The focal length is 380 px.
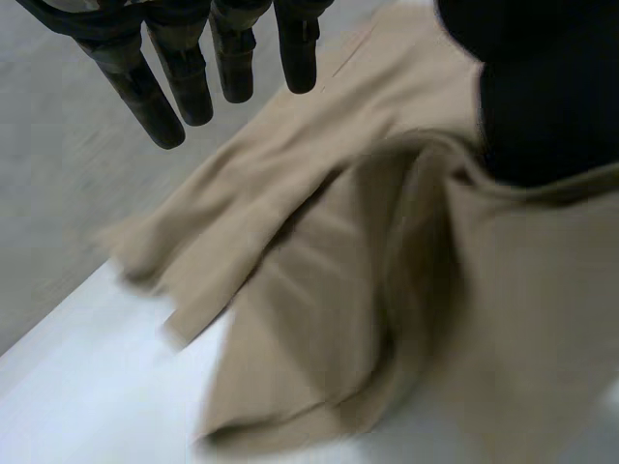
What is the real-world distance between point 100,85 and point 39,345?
1.175 ft

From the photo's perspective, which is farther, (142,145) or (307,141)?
(142,145)

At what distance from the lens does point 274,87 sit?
2.102ft

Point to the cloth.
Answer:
(329, 291)

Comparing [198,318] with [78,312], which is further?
[78,312]

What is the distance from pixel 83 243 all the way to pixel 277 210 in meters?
0.44

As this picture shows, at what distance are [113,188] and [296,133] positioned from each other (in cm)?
38.5

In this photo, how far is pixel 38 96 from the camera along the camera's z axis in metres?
0.50

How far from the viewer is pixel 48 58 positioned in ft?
1.62

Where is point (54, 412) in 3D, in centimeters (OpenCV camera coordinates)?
(-21.6, 15.0, 31.8)

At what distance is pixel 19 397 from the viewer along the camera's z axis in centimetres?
38.9

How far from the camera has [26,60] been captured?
1.589 feet

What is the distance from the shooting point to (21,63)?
483 mm

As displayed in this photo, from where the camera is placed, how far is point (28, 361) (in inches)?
18.01

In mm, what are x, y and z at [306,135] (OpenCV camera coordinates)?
(-4, -82, 312)

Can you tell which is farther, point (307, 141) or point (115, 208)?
point (115, 208)

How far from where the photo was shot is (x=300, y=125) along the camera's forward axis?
321 mm

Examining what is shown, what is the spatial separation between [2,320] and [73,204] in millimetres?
200
